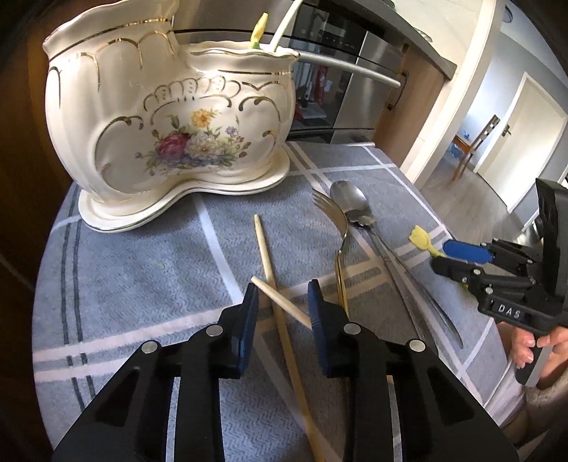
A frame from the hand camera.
Prompt: depth from camera for the surface at (236, 132)
Response: 114 millimeters

Prompt: I'm trying to tell which is farther from the camera, the surface at (334, 360) or the surface at (281, 382).
Response: the surface at (281, 382)

Prompt: What's the depth to the surface at (208, 143)?
Response: 115 millimeters

Prompt: Give me the depth of the surface at (419, 177).
Response: 940 millimeters

Prompt: Is the surface at (227, 285) in excess of 200 millimeters from the lens? (Y/N)
Response: N

Prompt: Could you estimate how far the surface at (270, 111) is from the camera?
Response: 113 millimeters

